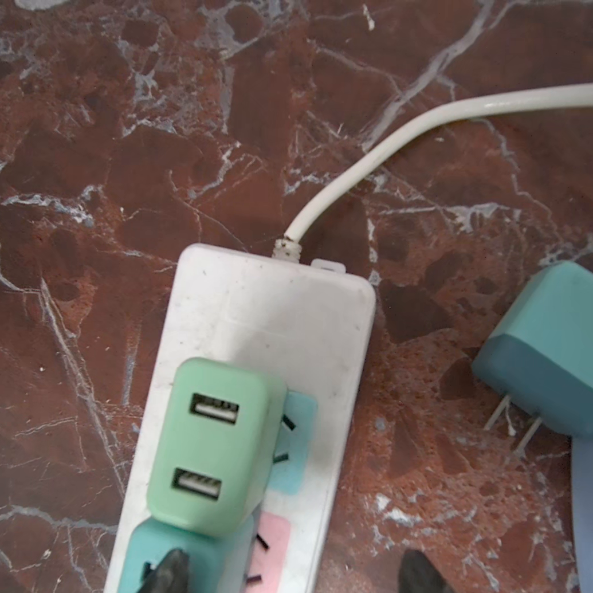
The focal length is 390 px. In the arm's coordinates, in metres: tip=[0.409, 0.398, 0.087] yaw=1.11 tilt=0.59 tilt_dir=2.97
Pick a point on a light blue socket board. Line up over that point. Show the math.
Light blue socket board: at (291, 445)
Spot straight below the gripper: (309, 508)
Gap right in the image ≈ -0.007 m
Gap up in the image ≈ 0.021 m
Image right, in the arm's axes = (cos(yaw), sin(yaw)) = (cos(1.11), sin(1.11)) = (0.445, 0.896)
Image up, in the arm's axes = (-sin(yaw), cos(yaw)) = (-0.896, 0.445)
Move = gap right × image right + gap up × image up = -0.007 × (0.445, 0.896) + 0.021 × (-0.896, 0.445) = (-0.022, 0.003) m
Target = tip + move = (0.409, 0.398) + (-0.022, 0.003) = (0.387, 0.401) m
Distance to move = √((-0.022)² + 0.003²) = 0.022 m
Already lined up (within 0.02 m)? 0.022 ≥ 0.02, so no
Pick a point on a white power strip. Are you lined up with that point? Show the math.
White power strip: at (279, 318)
Spot straight below the gripper: (309, 508)
Gap right in the image ≈ -0.011 m
Gap up in the image ≈ 0.064 m
Image right, in the arm's axes = (cos(yaw), sin(yaw)) = (cos(1.11), sin(1.11)) = (0.445, 0.896)
Image up, in the arm's axes = (-sin(yaw), cos(yaw)) = (-0.896, 0.445)
Move = gap right × image right + gap up × image up = -0.011 × (0.445, 0.896) + 0.064 × (-0.896, 0.445) = (-0.062, 0.019) m
Target = tip + move = (0.409, 0.398) + (-0.062, 0.019) = (0.347, 0.417) m
Distance to move = √((-0.062)² + 0.019²) = 0.065 m
Lined up (within 0.02 m)? 0.065 ≥ 0.02, so no
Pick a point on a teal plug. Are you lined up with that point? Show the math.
Teal plug: at (562, 356)
Spot straight below the gripper: (309, 508)
Gap right in the image ≈ 0.086 m
Gap up in the image ≈ 0.050 m
Image right, in the arm's axes = (cos(yaw), sin(yaw)) = (cos(1.11), sin(1.11)) = (0.445, 0.896)
Image up, in the arm's axes = (-sin(yaw), cos(yaw)) = (-0.896, 0.445)
Move = gap right × image right + gap up × image up = 0.086 × (0.445, 0.896) + 0.050 × (-0.896, 0.445) = (-0.007, 0.099) m
Target = tip + move = (0.409, 0.398) + (-0.007, 0.099) = (0.402, 0.497) m
Distance to move = √((-0.007)² + 0.099²) = 0.099 m
Lined up (within 0.02 m)? 0.099 ≥ 0.02, so no
